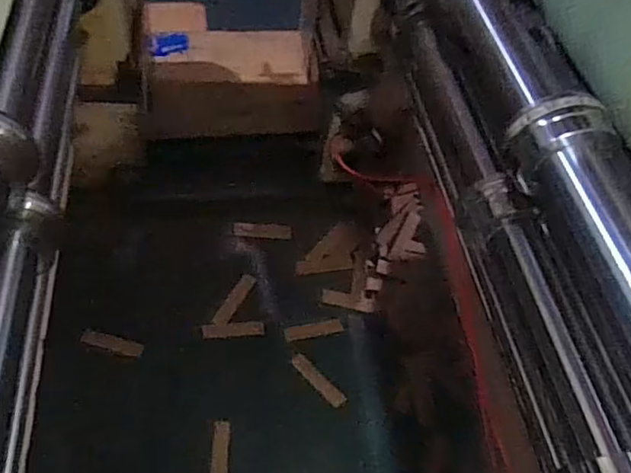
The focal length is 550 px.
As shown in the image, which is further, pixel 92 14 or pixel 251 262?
pixel 251 262

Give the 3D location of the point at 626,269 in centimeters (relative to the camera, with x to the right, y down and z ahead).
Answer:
(33.0, 3.5, 62.1)

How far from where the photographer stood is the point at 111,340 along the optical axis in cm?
133.2

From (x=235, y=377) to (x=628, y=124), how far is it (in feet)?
3.506

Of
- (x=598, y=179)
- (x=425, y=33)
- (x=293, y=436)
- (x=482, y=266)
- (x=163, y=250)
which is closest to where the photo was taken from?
(x=598, y=179)

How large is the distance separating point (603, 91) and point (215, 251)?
1.042 m

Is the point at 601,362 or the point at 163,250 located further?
the point at 163,250

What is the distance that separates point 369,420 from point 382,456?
0.291ft

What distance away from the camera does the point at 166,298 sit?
1.513 m

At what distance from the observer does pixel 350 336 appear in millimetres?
1514

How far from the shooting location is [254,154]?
1609 millimetres

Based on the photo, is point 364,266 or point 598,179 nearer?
point 598,179

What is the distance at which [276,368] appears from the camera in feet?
4.805

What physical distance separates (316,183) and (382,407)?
0.641m

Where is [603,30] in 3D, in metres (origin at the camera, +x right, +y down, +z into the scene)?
(0.405, -0.292, 0.816)

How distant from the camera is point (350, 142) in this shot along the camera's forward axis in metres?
1.491

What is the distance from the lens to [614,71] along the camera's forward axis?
807 millimetres

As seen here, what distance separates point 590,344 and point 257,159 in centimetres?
109.5

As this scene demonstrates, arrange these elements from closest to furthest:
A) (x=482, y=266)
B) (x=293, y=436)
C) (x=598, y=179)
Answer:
1. (x=598, y=179)
2. (x=482, y=266)
3. (x=293, y=436)

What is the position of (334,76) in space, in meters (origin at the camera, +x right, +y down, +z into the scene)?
(0.046, -0.404, 1.393)

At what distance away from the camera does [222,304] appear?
1504 millimetres

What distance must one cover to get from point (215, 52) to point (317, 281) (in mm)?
1177

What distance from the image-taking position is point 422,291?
5.141ft
